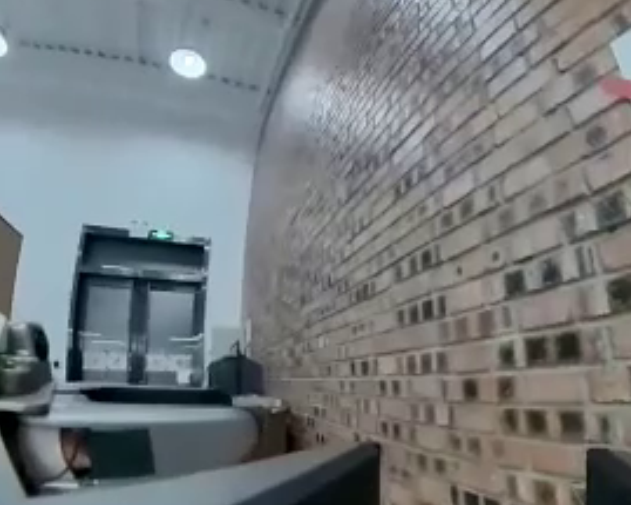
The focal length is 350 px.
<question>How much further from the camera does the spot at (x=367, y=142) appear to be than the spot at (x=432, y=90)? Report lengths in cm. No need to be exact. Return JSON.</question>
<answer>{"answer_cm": 41}</answer>
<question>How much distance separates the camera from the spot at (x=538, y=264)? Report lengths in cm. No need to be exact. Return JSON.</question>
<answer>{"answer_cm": 48}</answer>
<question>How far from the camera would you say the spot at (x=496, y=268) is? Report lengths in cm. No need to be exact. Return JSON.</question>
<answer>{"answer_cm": 57}</answer>
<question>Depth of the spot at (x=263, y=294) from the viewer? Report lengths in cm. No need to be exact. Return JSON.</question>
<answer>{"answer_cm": 332}</answer>
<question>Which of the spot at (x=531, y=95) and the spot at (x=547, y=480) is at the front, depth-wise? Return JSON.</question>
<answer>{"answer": "spot at (x=547, y=480)"}</answer>
